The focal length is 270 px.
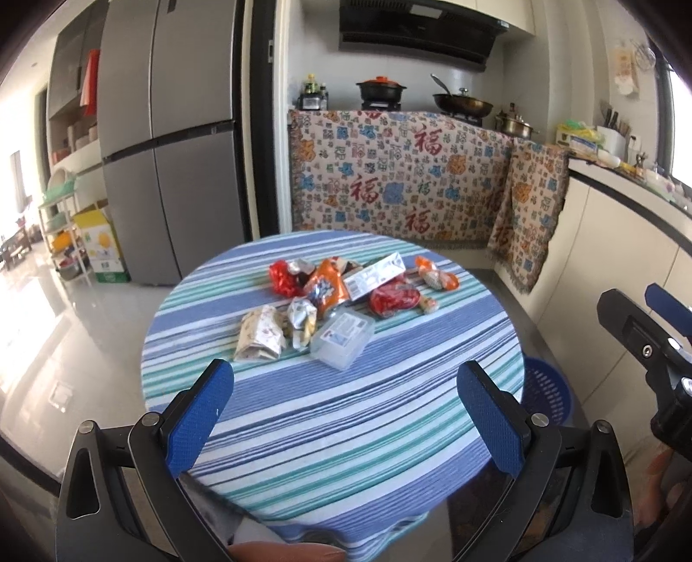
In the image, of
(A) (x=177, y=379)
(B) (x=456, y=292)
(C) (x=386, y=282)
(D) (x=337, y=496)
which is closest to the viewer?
(D) (x=337, y=496)

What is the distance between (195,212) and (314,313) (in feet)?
3.225

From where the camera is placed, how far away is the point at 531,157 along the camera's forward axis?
2.698 feet

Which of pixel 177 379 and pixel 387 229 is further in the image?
pixel 387 229

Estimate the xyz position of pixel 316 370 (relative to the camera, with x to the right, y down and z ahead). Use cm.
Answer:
(-3.8, 11.2, 34.3)

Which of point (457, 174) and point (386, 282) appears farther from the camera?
point (457, 174)

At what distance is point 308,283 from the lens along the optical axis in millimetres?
432

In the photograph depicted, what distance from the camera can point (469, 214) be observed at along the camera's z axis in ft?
3.587

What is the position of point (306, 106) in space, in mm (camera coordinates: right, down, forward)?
(-167, -782, 950)

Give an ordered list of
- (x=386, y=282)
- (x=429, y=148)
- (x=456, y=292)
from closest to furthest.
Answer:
(x=386, y=282) < (x=456, y=292) < (x=429, y=148)

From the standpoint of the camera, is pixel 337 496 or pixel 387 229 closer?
pixel 337 496

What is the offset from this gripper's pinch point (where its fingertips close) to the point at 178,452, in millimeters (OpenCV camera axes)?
(-51, 17, -72)

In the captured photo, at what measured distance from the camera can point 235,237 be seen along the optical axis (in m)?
1.106

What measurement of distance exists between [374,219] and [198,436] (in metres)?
1.114

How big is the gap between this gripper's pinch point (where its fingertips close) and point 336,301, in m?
0.261

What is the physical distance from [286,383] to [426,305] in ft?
0.849

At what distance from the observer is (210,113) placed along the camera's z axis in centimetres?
78.8

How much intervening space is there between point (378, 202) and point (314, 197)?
26.8 cm

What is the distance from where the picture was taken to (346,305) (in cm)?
46.0

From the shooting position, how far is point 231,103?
2.541ft

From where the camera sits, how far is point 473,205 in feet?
3.508

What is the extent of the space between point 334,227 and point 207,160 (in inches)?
24.69

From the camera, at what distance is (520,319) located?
1080 millimetres

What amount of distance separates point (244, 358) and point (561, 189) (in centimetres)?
111.8

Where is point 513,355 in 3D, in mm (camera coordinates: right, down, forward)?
(277, 113, 362)

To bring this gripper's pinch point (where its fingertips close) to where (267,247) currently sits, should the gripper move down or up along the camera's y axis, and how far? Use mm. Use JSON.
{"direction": "up", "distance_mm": 134}

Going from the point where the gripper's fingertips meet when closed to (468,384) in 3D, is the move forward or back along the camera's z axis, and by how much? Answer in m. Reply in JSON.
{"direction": "back", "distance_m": 0.037}
